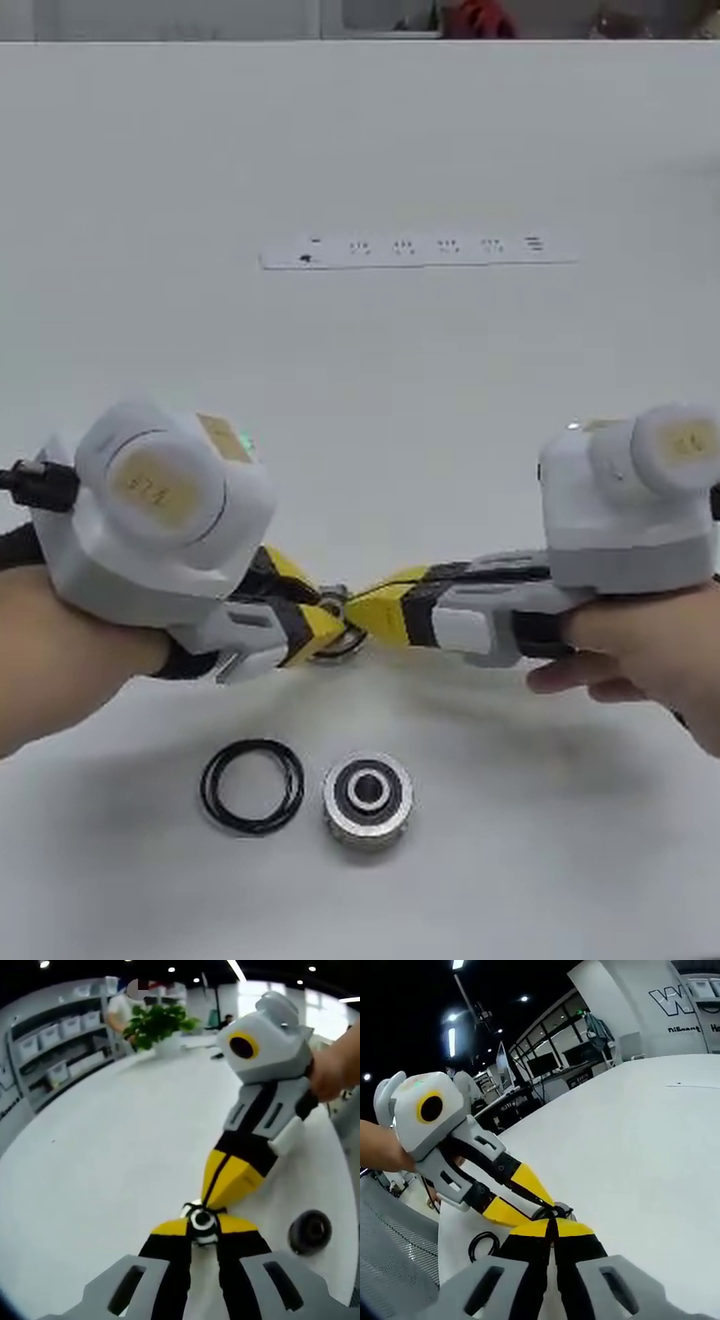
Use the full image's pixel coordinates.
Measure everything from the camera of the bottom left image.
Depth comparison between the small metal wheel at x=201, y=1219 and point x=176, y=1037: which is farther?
My answer is point x=176, y=1037.
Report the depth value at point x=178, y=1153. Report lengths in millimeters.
208 mm, roughly.
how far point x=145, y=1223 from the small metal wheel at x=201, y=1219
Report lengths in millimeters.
I'd say 61 mm.
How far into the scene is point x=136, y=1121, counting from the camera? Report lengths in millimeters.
The camera is 289 mm from point x=136, y=1121.
